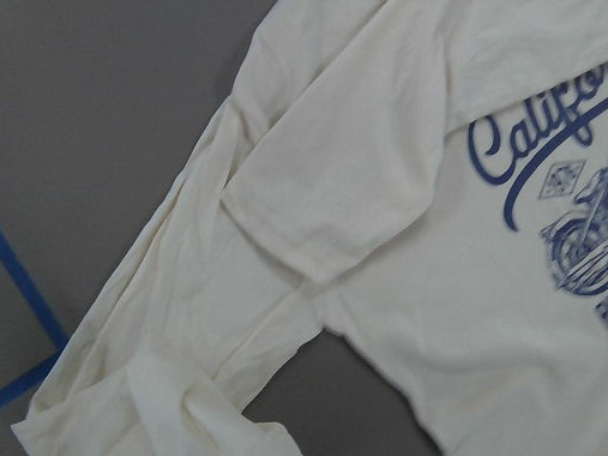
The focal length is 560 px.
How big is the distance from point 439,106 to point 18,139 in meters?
0.27

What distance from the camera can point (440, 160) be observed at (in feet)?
1.20

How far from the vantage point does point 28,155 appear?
359mm

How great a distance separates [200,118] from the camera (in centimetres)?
36.4

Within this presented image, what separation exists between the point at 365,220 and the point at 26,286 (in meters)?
0.22

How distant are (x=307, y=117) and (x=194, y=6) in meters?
0.10

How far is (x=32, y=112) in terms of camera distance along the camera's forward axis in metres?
0.36

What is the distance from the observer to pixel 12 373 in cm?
35.1

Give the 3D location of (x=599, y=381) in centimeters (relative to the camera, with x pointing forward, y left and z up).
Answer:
(35.0, -18.8, -9.7)

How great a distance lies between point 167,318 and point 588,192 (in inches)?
11.10

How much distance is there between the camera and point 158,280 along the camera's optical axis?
35.6 centimetres

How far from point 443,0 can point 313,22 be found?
0.09 meters

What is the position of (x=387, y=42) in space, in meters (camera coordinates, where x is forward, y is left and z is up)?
(0.369, -0.055, 0.121)

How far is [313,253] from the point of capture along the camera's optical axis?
360mm

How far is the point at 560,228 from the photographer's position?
357 mm

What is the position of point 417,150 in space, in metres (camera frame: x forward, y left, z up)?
(0.365, -0.074, 0.050)

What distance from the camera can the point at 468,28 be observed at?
0.37 m

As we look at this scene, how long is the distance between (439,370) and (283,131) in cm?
18.5
